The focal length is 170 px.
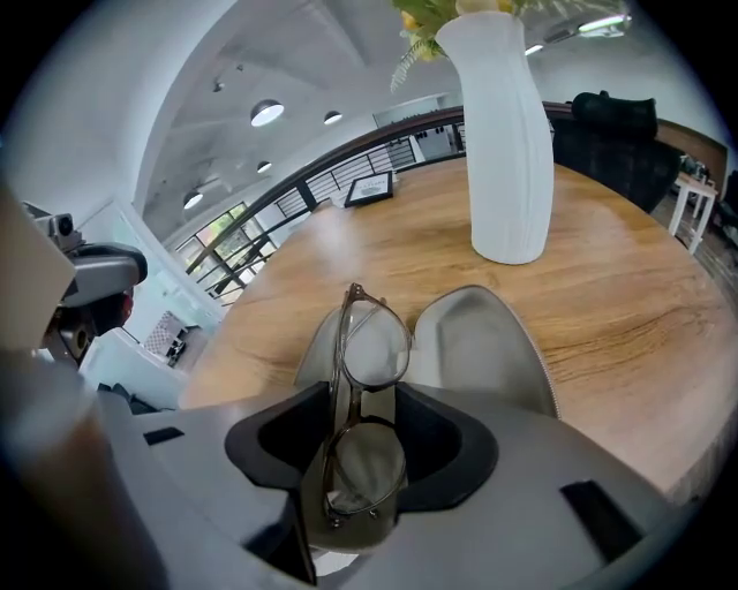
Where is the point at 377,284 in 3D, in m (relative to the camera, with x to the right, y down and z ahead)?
(0.016, -0.018, 0.243)

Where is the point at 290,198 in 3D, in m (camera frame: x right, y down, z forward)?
(-3.362, -4.342, 6.797)

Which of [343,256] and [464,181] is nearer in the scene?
[343,256]

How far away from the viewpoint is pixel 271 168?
556.5cm

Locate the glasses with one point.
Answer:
[371, 343]

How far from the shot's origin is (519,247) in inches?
5.52

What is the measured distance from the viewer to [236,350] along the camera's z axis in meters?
0.267

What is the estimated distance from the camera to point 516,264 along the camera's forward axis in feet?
0.552

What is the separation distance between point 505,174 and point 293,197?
8.556 meters

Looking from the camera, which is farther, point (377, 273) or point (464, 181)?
point (464, 181)

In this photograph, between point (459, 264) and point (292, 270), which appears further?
point (292, 270)

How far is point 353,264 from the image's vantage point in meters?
0.304

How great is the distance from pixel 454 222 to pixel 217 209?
7099mm

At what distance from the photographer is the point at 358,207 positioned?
53.7 cm

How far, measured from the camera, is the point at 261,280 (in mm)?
447

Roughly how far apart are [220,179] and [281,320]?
5.787m

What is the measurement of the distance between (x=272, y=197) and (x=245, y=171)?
537.4 cm

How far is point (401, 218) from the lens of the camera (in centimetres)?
36.4
